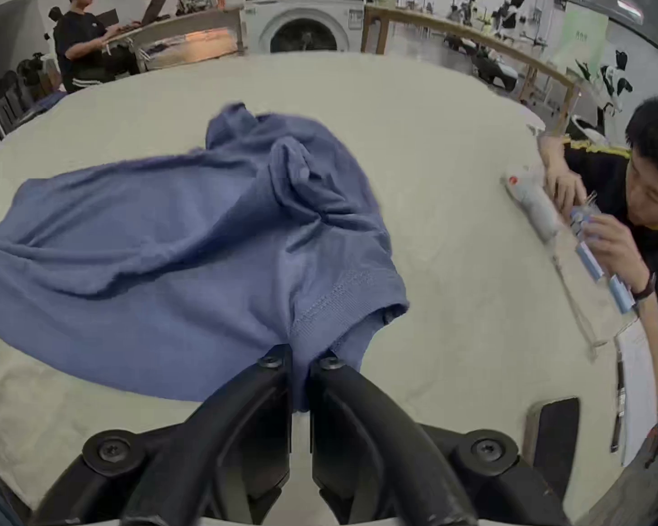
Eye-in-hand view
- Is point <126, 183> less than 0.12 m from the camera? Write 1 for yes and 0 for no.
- 0
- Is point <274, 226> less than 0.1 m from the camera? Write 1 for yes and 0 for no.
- 0
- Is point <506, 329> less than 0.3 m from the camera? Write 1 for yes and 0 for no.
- 1
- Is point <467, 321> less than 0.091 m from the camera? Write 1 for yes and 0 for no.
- 0
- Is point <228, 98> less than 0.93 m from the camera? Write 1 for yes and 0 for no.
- 1
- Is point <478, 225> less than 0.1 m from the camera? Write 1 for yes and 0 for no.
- 0
